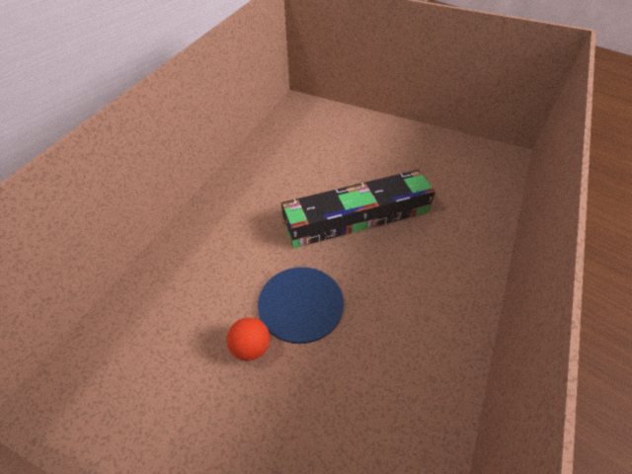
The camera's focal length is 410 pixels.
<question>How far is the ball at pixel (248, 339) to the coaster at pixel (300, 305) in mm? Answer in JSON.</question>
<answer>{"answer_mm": 77}</answer>
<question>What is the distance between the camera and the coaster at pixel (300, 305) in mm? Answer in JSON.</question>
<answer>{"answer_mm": 424}</answer>
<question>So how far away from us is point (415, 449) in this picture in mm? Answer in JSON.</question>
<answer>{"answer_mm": 341}</answer>
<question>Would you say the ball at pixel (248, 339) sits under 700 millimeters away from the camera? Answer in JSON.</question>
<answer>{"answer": true}</answer>
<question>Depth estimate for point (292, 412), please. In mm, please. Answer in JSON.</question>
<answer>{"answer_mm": 361}</answer>
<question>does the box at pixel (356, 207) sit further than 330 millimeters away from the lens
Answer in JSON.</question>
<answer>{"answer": true}</answer>
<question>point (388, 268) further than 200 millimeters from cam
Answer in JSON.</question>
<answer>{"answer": true}</answer>
